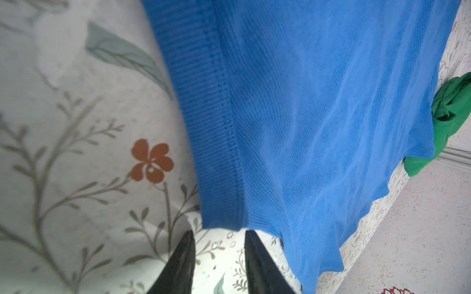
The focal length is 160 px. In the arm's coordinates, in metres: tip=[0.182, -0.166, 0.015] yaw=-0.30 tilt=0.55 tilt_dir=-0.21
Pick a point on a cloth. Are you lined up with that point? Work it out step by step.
Cloth: pixel (301, 138)
Spot straight below the gripper: (211, 226)
Gap right in the picture ≈ 0.067 m
Gap up in the picture ≈ 0.044 m
Picture right, in the arm's axes = (cos(yaw), sin(yaw)) = (cos(-0.30), sin(-0.30)) = (0.955, -0.296)
Picture up, in the arm's axes = (-sin(yaw), cos(yaw)) = (0.296, 0.955)
Move = gap right × picture right + gap up × picture up = 0.067 × (0.955, -0.296) + 0.044 × (0.296, 0.955) = (0.077, 0.022) m
Goal = tip + move = (0.182, -0.166) + (0.077, 0.022) = (0.259, -0.144) m
Length of the move = √(0.077² + 0.022²) = 0.080 m
Lined up (within 0.02 m)? 0.080 ≥ 0.02, so no
